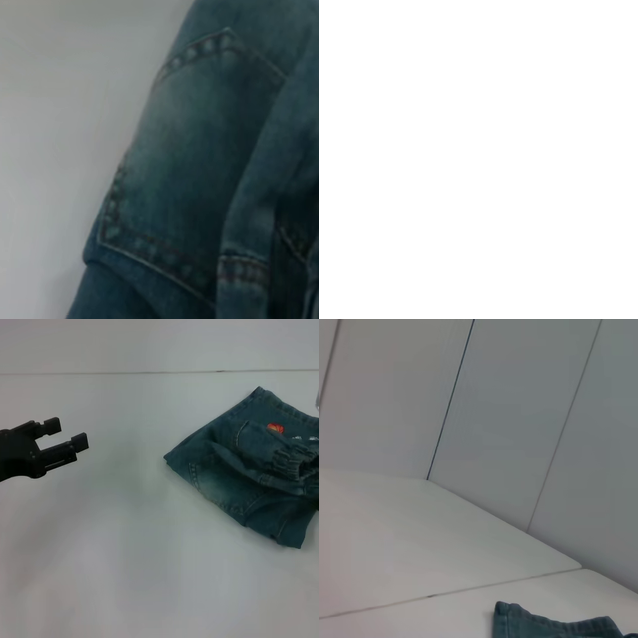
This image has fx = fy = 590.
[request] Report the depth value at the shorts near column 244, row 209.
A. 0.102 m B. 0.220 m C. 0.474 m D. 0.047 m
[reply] B
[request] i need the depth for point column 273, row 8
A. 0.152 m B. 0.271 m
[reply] B
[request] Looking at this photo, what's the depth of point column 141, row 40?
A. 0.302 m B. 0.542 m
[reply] A
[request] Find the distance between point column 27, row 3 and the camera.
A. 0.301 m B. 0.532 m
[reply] A
